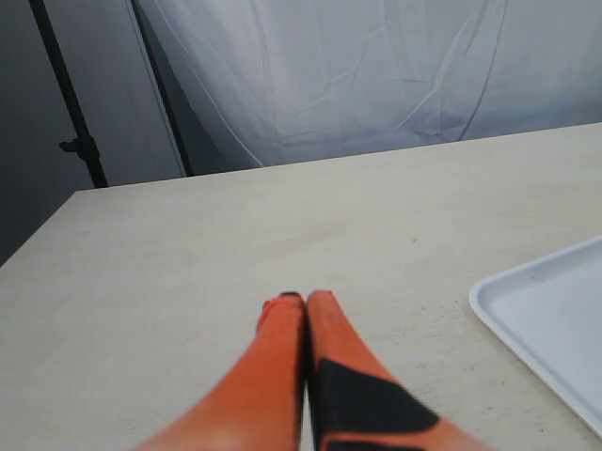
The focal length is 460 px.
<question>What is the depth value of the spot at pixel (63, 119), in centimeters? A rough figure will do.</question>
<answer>Roughly 105 centimeters.</answer>
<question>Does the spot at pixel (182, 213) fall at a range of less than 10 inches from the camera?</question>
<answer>no</answer>
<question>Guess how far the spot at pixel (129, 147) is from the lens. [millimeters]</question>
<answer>1014 millimeters, roughly.</answer>
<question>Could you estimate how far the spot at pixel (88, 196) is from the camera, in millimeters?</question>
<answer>Roughly 750 millimeters from the viewpoint.</answer>
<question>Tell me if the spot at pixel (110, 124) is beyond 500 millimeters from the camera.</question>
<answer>yes</answer>
